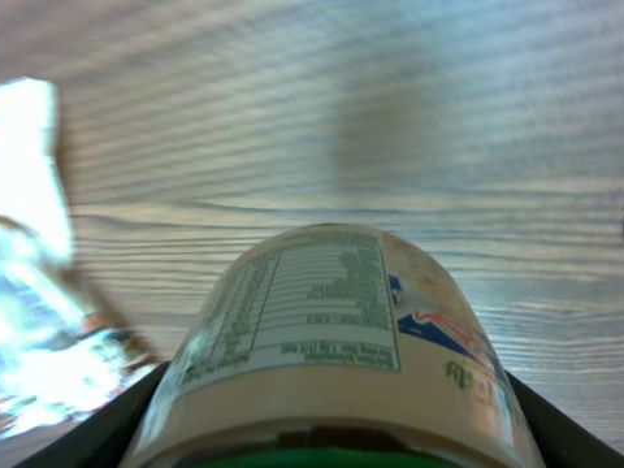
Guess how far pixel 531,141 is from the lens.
about 19.4 cm
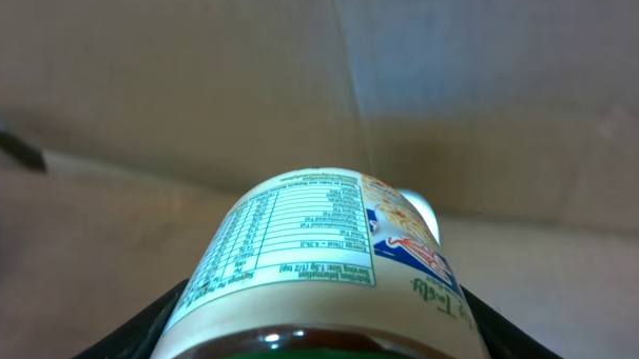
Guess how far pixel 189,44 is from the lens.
about 23.1 cm
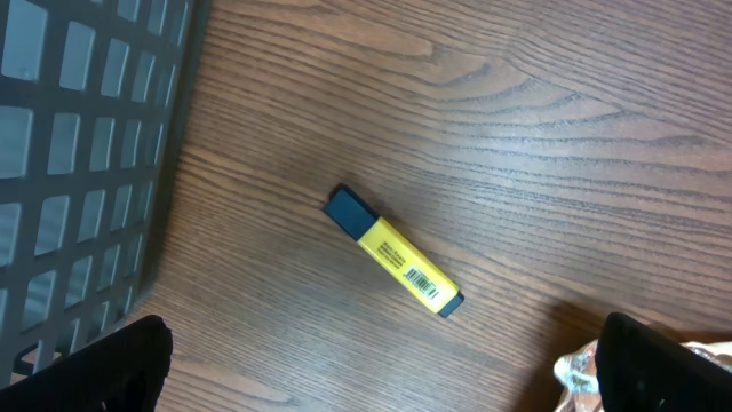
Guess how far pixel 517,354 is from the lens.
about 27.1 cm
